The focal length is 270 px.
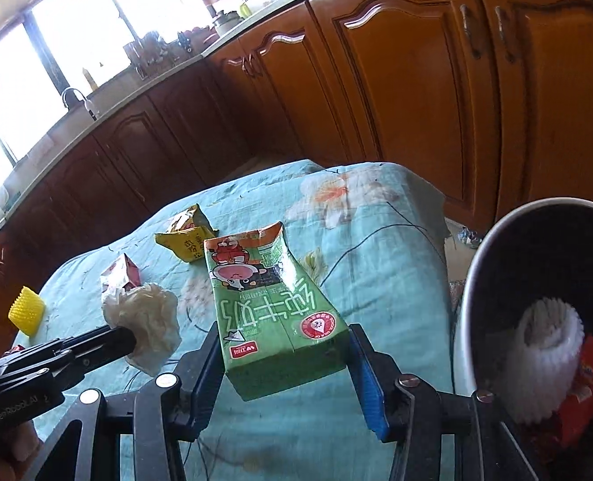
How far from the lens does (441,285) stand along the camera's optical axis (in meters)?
0.168

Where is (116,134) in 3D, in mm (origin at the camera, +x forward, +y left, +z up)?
(1093, 895, 554)

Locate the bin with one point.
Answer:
(546, 352)

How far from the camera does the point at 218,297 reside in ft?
0.387

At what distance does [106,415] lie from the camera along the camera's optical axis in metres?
0.055

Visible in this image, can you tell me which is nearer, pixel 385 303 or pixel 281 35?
pixel 385 303

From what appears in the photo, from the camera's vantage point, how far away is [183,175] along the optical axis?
137.8 cm

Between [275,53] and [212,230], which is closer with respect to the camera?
[212,230]

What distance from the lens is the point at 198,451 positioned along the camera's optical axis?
13.3cm

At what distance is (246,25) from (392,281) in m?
1.054

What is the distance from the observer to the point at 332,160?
1037mm

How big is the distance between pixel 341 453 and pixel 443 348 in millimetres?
80

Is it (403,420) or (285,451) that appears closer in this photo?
(403,420)

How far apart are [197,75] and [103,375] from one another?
4.773 feet

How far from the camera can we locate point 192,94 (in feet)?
4.030

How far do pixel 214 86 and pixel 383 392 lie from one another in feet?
5.106

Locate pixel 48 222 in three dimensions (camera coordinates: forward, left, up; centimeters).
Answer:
(100.2, 130.0, 12.7)

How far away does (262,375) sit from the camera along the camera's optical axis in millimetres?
94
